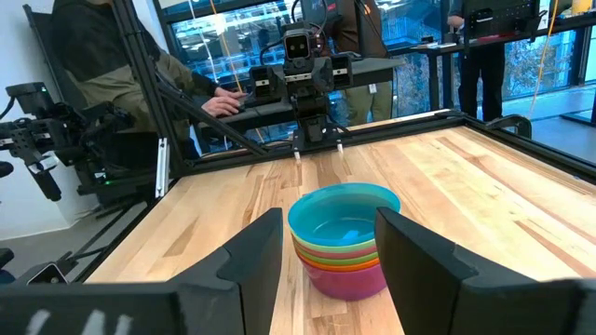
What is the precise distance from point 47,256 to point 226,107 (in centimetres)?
218.2

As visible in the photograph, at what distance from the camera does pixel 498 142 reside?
624 millimetres

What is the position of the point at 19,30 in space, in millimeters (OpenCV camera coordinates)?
(-2235, -1084, 2364)

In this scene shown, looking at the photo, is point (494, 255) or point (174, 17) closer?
point (494, 255)

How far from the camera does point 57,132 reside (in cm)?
69.6

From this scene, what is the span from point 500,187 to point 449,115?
402mm

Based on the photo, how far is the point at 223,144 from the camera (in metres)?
0.926

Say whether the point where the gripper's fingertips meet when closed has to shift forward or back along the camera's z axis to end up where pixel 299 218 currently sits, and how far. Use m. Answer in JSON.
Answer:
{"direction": "forward", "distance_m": 0.227}

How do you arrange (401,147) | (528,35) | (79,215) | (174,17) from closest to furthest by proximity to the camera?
(401,147)
(528,35)
(79,215)
(174,17)

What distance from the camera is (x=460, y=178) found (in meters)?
0.513

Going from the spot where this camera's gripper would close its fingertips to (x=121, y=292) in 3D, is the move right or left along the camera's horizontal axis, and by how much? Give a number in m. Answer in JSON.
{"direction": "left", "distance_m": 0.032}

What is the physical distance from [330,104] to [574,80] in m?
4.357

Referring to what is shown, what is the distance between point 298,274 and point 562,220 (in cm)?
33.0

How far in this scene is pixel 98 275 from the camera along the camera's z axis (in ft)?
1.426

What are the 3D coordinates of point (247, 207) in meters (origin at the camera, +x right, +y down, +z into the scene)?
(-0.103, 0.072, 0.560)

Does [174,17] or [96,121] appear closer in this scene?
[96,121]

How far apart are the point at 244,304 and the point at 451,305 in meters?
0.042

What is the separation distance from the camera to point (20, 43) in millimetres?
2346

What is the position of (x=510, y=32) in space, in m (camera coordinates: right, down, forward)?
(1.553, -1.018, 2.242)

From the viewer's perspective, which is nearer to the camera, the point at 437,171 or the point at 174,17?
the point at 437,171

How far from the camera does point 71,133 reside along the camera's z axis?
740 mm

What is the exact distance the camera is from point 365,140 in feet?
2.563

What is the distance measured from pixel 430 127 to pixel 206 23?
3.294 metres

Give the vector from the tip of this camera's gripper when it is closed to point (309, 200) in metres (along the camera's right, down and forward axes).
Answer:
(-0.003, 0.019, 0.240)

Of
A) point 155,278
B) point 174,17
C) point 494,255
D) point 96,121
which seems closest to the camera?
point 494,255

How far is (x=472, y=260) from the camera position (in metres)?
0.066

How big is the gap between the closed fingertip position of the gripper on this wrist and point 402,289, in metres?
0.035
